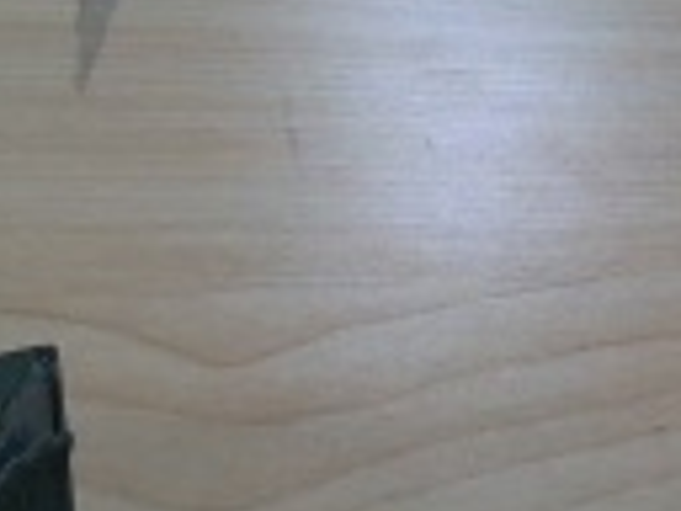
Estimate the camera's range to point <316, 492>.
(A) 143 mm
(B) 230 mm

A

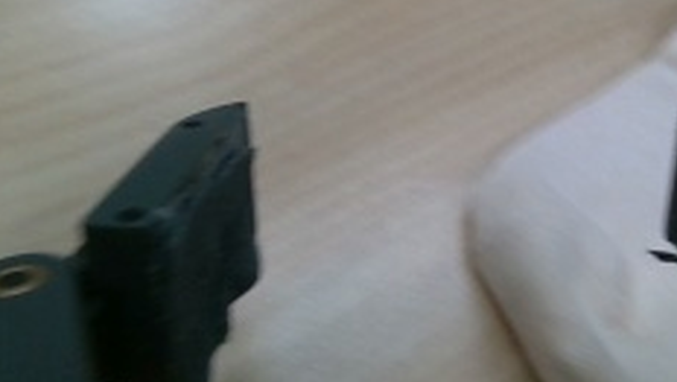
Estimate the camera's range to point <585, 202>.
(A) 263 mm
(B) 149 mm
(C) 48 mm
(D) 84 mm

B

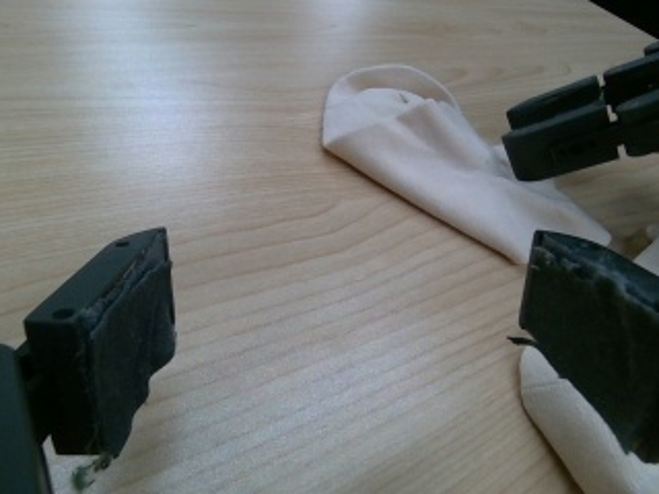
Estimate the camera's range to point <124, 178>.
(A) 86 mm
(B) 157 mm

B

